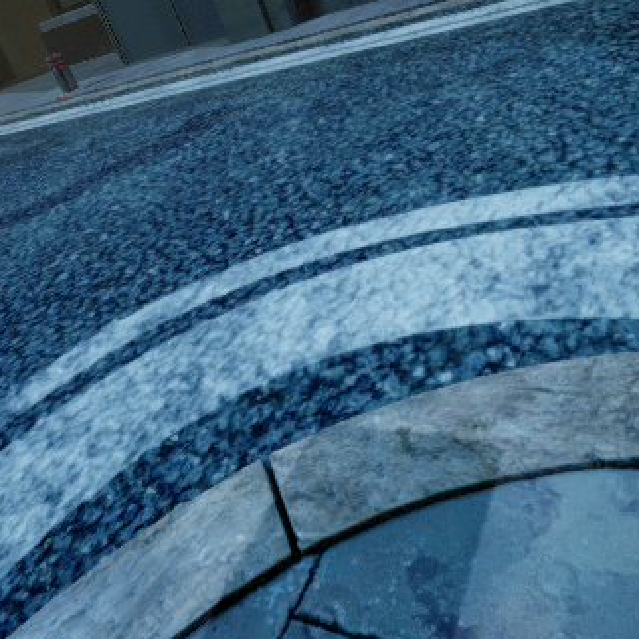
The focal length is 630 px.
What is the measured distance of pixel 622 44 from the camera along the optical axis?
3047 millimetres

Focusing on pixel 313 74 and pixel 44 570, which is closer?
pixel 44 570

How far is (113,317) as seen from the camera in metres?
2.46

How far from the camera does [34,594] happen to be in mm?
1535

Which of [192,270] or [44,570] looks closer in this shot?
[44,570]

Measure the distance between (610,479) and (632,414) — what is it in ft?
0.48

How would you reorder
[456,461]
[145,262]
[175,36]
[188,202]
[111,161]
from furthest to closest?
[175,36] > [111,161] > [188,202] > [145,262] > [456,461]

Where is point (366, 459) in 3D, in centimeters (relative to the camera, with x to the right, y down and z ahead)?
(10, 29, 142)

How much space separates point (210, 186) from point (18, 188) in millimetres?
2324

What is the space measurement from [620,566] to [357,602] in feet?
1.46

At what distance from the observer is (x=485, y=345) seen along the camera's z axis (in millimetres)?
1654

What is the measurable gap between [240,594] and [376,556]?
27 cm

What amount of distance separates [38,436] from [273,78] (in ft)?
13.3

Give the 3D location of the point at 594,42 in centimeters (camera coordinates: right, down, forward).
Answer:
(150, -151, 321)

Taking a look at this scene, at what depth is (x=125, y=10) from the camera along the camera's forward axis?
8.91 metres

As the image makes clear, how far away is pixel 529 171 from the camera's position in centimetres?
228

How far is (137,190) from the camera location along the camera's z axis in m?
3.76

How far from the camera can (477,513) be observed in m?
1.26

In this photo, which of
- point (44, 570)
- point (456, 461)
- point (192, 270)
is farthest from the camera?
point (192, 270)

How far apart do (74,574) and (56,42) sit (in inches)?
546

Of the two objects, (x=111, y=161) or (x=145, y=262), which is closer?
(x=145, y=262)

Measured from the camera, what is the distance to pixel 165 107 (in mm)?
5704

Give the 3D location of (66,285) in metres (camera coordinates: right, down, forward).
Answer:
(-1.14, -0.17, 2.89)
